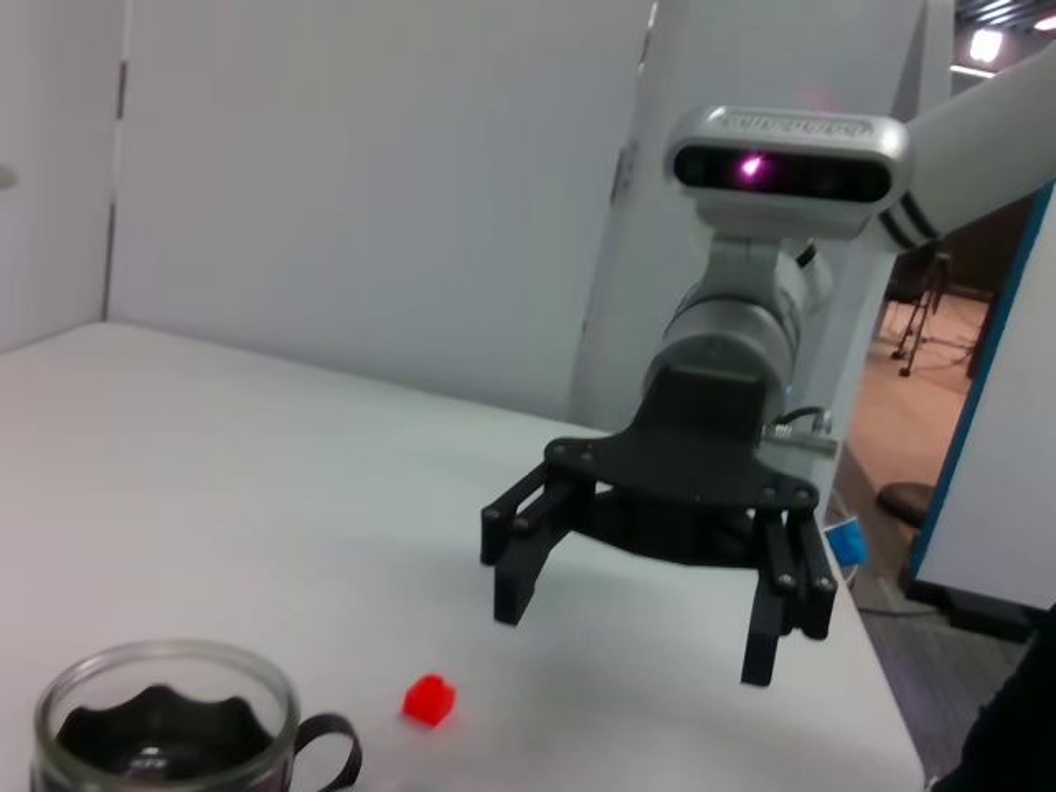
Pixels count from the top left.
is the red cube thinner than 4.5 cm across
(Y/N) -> Y.
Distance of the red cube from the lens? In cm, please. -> Roughly 40.5 cm.
